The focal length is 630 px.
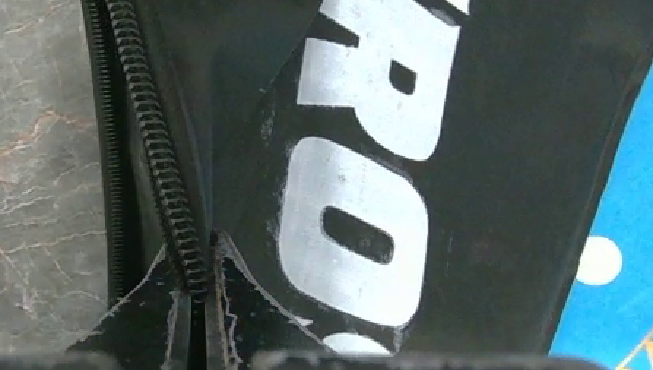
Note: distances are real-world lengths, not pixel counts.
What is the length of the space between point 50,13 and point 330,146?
0.13 metres

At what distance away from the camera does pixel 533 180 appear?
24.2 cm

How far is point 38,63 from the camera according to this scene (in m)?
0.25

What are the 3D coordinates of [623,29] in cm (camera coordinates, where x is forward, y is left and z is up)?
(24.1, -10.1, 5.4)

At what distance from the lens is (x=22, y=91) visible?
0.822ft

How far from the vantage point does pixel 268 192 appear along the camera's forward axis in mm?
233

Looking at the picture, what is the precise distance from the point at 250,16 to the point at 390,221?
0.295ft

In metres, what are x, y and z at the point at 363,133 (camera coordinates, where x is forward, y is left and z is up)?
(0.239, -0.012, 0.019)

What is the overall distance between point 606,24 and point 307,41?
10.4 cm

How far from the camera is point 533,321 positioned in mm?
246

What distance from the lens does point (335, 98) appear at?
23.7 centimetres

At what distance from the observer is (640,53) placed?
0.793 ft

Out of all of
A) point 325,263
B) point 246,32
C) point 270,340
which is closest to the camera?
point 270,340

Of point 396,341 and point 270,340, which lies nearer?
point 270,340

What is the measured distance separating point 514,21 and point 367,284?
0.355ft

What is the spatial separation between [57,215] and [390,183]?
138mm

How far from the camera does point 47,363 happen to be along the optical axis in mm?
32

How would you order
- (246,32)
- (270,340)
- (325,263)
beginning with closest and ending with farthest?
(270,340) < (246,32) < (325,263)

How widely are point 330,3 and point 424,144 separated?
0.203 feet

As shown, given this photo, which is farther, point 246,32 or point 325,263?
point 325,263

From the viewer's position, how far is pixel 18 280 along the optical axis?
0.26 meters

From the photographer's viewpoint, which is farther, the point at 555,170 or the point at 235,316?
the point at 555,170

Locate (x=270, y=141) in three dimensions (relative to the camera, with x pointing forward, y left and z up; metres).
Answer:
(0.233, 0.021, 0.016)
